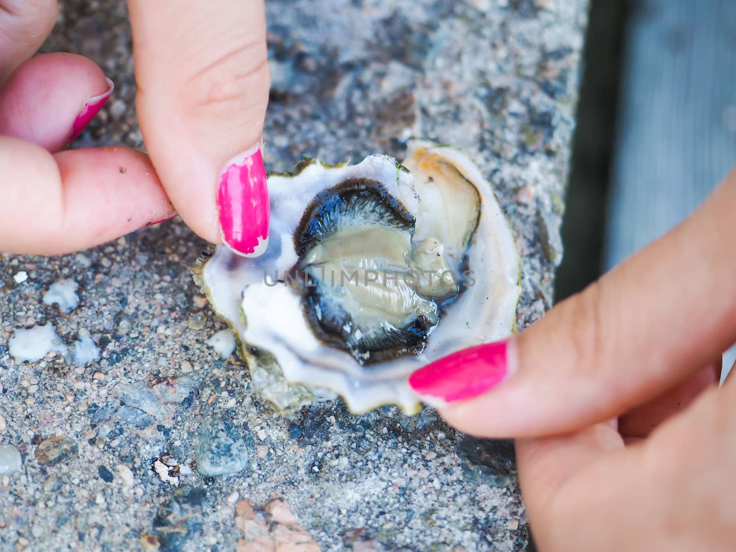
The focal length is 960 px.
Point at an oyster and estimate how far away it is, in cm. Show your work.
Pixel: (367, 278)
Edge pixels: (239, 339), (502, 213)
Span in the image = sqrt((502 - 239)**2 + (339 - 213)**2) = 292 px
Physical span ~ 4.5 cm
Distance from the camera = focal length * physical span / span in the image = 960 * 4.5 / 292 = 14.8 cm
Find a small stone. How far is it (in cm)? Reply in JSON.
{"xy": [220, 448], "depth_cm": 14.0}
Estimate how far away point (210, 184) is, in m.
0.14
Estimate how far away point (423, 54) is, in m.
0.18
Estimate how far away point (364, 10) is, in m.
0.18
